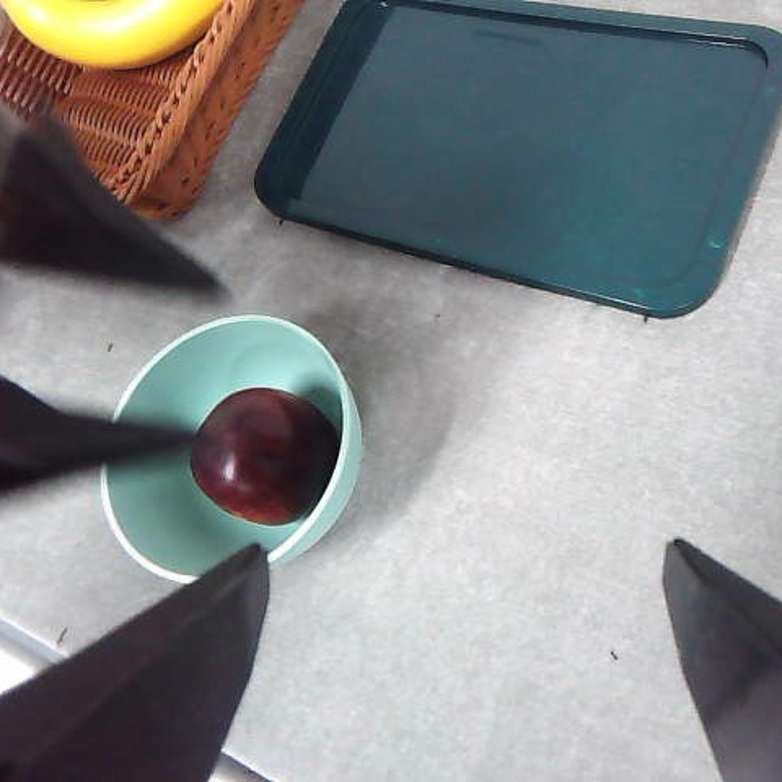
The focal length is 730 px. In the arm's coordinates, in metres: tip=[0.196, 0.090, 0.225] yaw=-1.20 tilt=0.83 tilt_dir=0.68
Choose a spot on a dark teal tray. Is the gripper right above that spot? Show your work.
Dark teal tray: pixel (535, 147)
Spot straight below the gripper: (619, 653)
Gap right in the image: about -0.023 m
Gap up in the image: about 0.252 m
Image right, in the arm's axes = (cos(yaw), sin(yaw)) = (cos(-1.20), sin(-1.20)) = (0.362, -0.932)
Image up, in the arm's axes = (-sin(yaw), cos(yaw)) = (0.932, 0.362)
Move = gap right * image right + gap up * image up = -0.023 * (0.362, -0.932) + 0.252 * (0.932, 0.362) = (0.227, 0.113) m
New position = tip + move = (0.196, 0.090) + (0.227, 0.113) = (0.423, 0.203) m
Distance to move = sqrt(0.227^2 + 0.113^2) = 0.254 m
Lined up (within 0.02 m)? 0.254 >= 0.02, so no
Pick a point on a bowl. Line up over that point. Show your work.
Bowl: pixel (152, 491)
Spot straight below the gripper: (619, 653)
Gap right in the image: about -0.191 m
Gap up in the image: about 0.064 m
Image right, in the arm's axes = (cos(yaw), sin(yaw)) = (cos(-1.20), sin(-1.20)) = (0.362, -0.932)
Image up, in the arm's axes = (-sin(yaw), cos(yaw)) = (0.932, 0.362)
Move = gap right * image right + gap up * image up = -0.191 * (0.362, -0.932) + 0.064 * (0.932, 0.362) = (-0.009, 0.201) m
New position = tip + move = (0.196, 0.090) + (-0.009, 0.201) = (0.187, 0.291) m
Distance to move = sqrt((-0.009)^2 + 0.201^2) = 0.201 m
Already lined up (within 0.02 m)? 0.201 >= 0.02, so no
